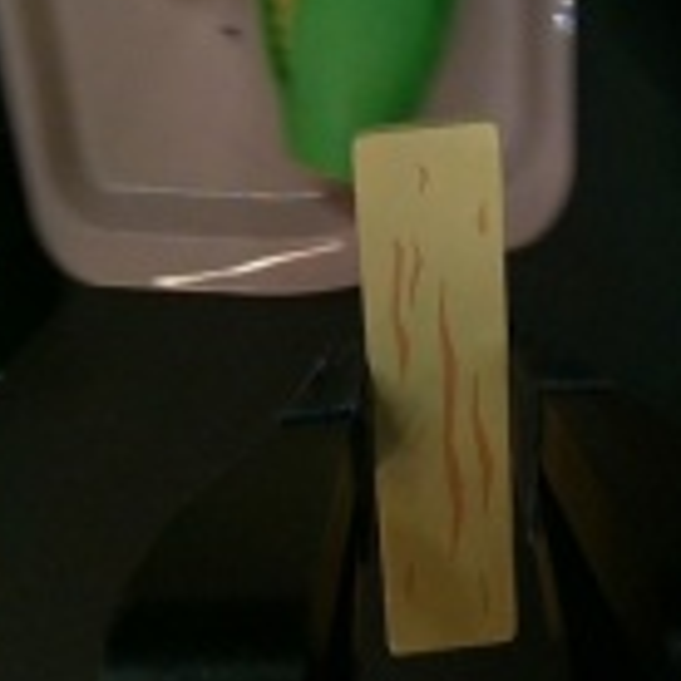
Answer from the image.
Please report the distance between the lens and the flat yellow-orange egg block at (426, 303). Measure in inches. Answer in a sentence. From where the picture was taken, the flat yellow-orange egg block at (426, 303) is about 4.8 in away.
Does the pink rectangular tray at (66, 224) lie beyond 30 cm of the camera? No
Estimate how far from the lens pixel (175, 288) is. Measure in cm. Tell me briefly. Along the camera's viewing axis, pixel (175, 288) is 23.3 cm out.
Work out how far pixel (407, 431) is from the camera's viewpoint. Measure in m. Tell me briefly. The distance from the camera to pixel (407, 431) is 0.127 m.
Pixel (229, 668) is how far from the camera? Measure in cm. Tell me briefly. Along the camera's viewing axis, pixel (229, 668) is 7.3 cm out.
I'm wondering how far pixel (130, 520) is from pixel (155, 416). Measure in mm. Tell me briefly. As the crow flies, pixel (155, 416) to pixel (130, 520) is 30 mm.
